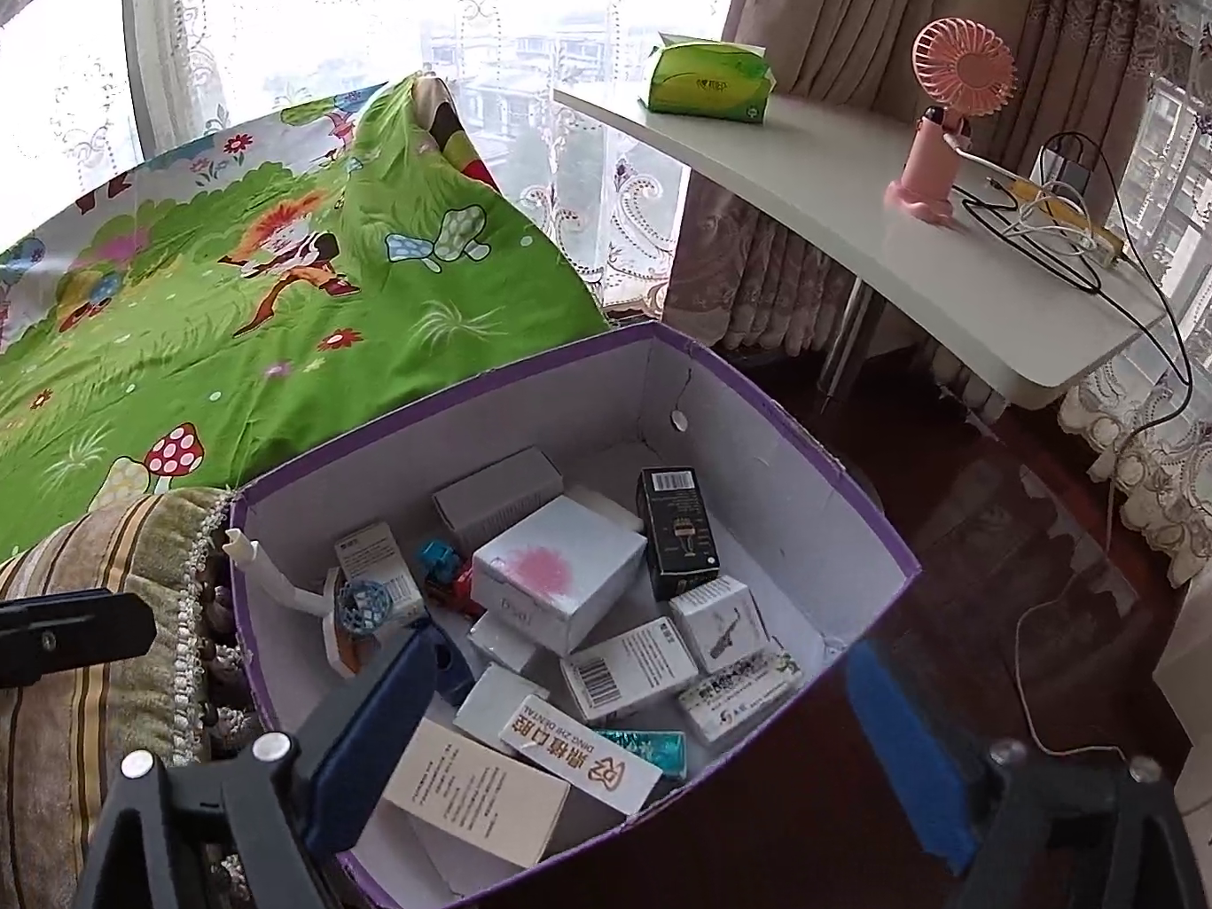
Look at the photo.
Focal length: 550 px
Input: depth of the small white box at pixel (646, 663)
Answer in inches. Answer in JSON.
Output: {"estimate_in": 11.3}
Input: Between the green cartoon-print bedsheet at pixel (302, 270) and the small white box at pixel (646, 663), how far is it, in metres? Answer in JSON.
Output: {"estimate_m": 0.461}
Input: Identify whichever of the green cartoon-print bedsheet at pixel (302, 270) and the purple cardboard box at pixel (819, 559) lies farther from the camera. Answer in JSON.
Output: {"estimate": "green cartoon-print bedsheet"}
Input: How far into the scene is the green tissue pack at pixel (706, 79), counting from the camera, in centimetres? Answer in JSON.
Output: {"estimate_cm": 46.2}
